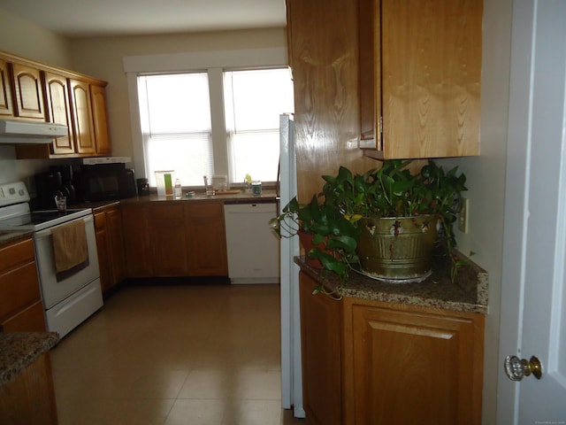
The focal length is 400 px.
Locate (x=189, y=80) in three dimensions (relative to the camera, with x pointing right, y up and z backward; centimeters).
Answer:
(-102, 145, -435)

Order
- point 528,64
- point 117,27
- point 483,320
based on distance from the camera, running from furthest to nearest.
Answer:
point 117,27 → point 483,320 → point 528,64

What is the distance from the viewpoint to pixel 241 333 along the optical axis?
3.02 metres

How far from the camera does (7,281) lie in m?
2.44

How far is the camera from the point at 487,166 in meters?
1.23

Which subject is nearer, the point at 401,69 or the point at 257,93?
the point at 401,69

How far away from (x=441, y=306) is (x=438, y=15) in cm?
93

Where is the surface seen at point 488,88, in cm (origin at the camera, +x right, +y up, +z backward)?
(63, 38, -121)

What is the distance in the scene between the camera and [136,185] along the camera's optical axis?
442 cm

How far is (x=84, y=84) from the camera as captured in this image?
13.0 feet

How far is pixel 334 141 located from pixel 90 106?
10.6 ft

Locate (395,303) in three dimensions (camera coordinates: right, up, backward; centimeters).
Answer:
(38, -31, -135)

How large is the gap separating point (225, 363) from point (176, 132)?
2753 millimetres

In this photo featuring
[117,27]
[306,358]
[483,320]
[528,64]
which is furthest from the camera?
[117,27]

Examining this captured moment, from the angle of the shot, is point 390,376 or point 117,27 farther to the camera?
point 117,27

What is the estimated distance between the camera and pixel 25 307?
8.50ft

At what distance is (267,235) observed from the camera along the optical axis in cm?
395

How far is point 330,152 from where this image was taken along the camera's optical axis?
1.85 m

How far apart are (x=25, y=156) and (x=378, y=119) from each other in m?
3.33

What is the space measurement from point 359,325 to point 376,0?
43.0 inches

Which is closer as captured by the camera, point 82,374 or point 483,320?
point 483,320

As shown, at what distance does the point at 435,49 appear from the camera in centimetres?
128

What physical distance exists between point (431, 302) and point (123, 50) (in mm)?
4291
